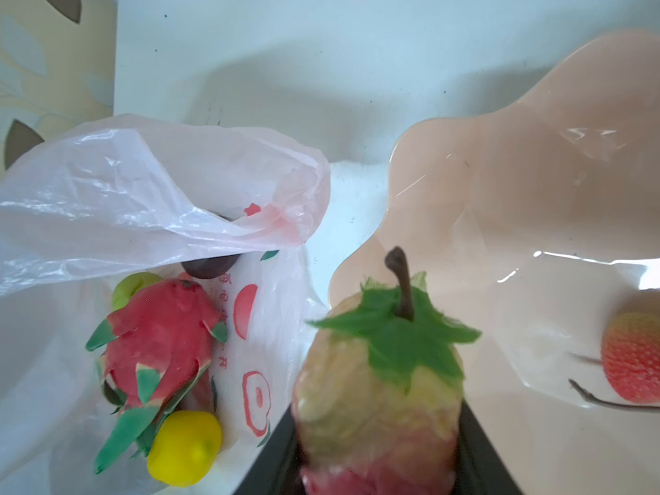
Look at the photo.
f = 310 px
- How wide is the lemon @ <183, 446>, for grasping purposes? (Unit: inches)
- 2.5 in.
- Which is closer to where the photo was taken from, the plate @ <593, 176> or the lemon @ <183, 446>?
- The plate.
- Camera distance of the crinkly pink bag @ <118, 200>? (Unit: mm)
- 168 mm.
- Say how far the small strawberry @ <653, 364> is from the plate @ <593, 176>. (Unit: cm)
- 9.0 cm.
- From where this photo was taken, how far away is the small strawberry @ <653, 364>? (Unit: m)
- 0.144 m.
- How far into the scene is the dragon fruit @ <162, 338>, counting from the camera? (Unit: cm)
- 29.6 cm.
